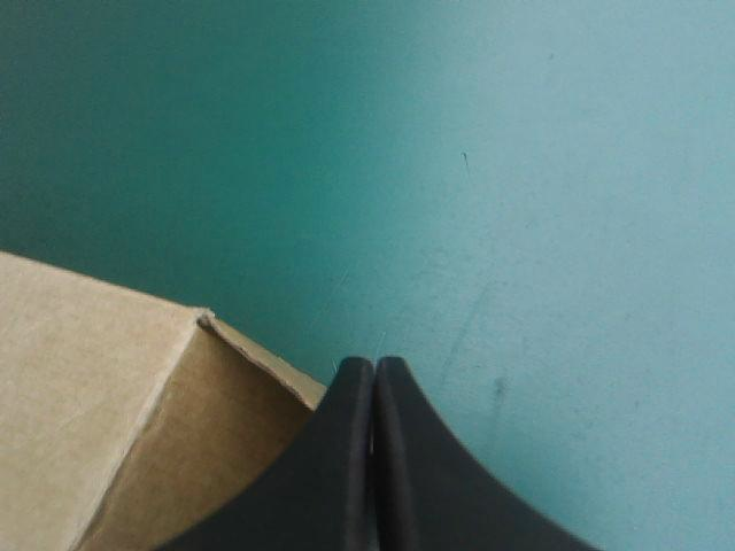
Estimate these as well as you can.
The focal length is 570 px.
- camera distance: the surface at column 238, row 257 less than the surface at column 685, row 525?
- No
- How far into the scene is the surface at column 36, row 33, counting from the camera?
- About 49.7cm
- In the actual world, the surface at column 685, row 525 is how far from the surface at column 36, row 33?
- About 58.8cm
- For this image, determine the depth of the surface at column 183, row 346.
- About 16.3cm
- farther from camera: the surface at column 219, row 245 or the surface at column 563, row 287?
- The surface at column 219, row 245
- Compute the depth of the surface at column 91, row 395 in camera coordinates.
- About 15.7cm
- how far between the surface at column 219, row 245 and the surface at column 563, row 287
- About 22.3cm
